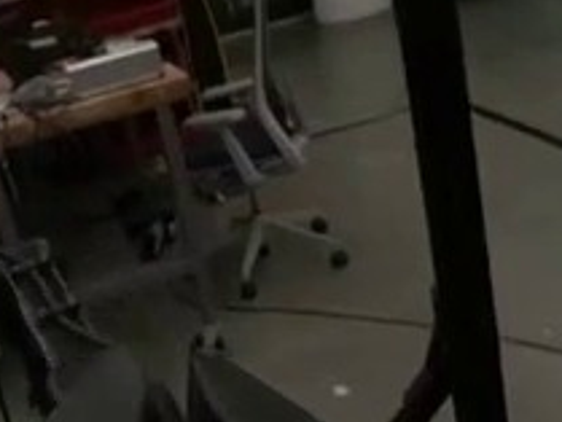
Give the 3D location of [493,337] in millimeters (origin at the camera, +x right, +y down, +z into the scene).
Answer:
(177, 110, 801)

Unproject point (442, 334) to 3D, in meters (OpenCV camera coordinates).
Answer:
(0.135, 0.109, 0.800)

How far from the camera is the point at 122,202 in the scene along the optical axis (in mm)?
3469

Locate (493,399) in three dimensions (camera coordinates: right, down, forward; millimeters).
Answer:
(183, 168, 819)

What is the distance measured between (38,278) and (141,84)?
2052 millimetres

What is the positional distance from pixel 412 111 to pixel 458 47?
58 millimetres

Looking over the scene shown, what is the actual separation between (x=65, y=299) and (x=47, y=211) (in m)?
2.906

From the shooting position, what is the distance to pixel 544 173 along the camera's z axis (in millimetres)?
4154

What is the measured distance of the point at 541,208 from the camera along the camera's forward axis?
3.827 m

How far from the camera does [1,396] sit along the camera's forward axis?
2.898m

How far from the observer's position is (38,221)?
3.443 metres

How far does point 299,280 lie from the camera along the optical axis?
356.5cm

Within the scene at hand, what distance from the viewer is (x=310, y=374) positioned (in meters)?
2.894

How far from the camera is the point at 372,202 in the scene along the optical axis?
4195 millimetres

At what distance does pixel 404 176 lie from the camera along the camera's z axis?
14.514 ft
